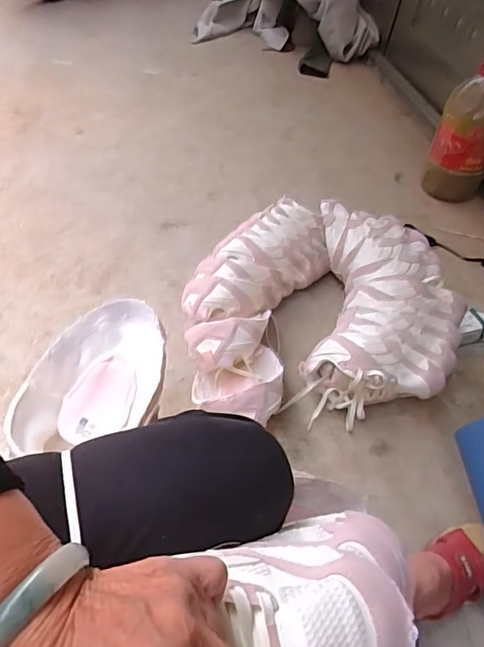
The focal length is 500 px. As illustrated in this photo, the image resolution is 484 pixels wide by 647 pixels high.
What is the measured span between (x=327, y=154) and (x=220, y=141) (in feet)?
1.00

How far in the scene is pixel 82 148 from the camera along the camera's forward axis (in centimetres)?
137.6

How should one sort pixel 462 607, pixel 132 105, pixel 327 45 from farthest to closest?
pixel 327 45 → pixel 132 105 → pixel 462 607

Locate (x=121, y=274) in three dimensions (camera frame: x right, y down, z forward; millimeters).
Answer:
(-258, -105, 1078)

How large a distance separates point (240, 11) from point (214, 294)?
1.55 metres

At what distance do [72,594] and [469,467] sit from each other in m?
0.57

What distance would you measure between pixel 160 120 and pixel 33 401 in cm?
110.3

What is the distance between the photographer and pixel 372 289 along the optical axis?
0.89 meters

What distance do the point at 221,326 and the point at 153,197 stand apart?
571 millimetres

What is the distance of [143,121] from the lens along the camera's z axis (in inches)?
57.68

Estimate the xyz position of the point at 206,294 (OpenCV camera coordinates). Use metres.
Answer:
(-0.061, -0.050, 0.865)

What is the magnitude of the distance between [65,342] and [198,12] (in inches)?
72.99

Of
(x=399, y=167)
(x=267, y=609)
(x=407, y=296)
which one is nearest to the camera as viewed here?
(x=267, y=609)

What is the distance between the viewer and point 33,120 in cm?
147.0

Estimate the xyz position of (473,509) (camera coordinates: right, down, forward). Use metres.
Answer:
(0.352, 0.282, 0.764)

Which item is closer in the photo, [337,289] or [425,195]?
[337,289]

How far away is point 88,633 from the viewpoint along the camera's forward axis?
202mm

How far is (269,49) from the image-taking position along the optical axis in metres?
1.81

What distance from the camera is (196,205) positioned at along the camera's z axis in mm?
1213

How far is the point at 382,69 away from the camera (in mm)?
1699

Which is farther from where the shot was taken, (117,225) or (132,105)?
(132,105)

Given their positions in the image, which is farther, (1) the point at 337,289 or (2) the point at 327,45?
(2) the point at 327,45

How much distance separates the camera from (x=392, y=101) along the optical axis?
5.141 ft
